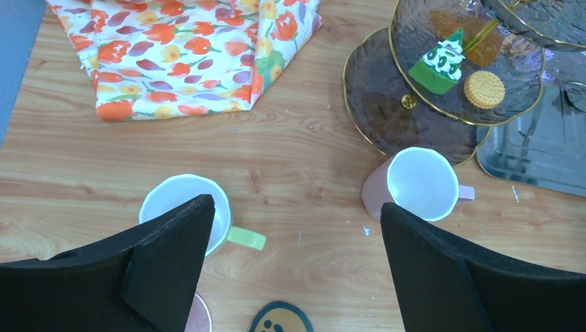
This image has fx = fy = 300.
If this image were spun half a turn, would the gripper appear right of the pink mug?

yes

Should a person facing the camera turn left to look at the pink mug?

yes

